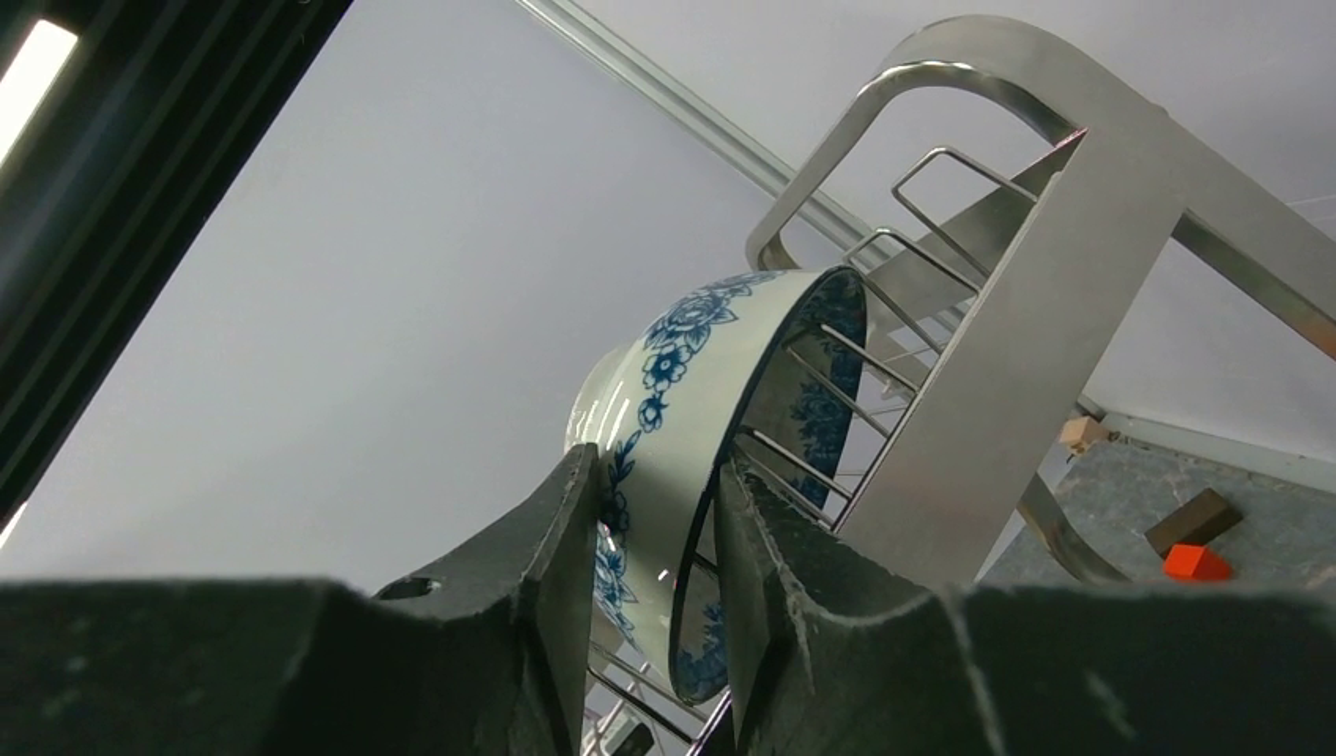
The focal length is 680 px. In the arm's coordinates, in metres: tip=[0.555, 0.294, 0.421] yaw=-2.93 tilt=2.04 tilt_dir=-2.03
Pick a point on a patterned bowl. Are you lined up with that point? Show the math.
Patterned bowl: at (708, 378)
Going straight down, the gripper lands at: (657, 456)
Error right in the picture ≈ 0.020 m
Error up in the picture ≈ -0.006 m (measured parallel to the ground, though from here the point appears above the landing spot)
Picture right, in the arm's axes = (cos(yaw), sin(yaw)) = (cos(-2.93), sin(-2.93)) = (-0.978, -0.210)
Picture up, in the arm's axes = (-sin(yaw), cos(yaw)) = (0.210, -0.978)
Move = error right × picture right + error up × picture up = 0.020 × (-0.978, -0.210) + (-0.006) × (0.210, -0.978) = (-0.021, 0.002) m
Goal = tip + move = (0.555, 0.294) + (-0.021, 0.002) = (0.534, 0.296) m
Distance to move = √((-0.021)² + 0.002²) = 0.021 m
Lined up (within 0.02 m)? 0.021 ≥ 0.02, so no
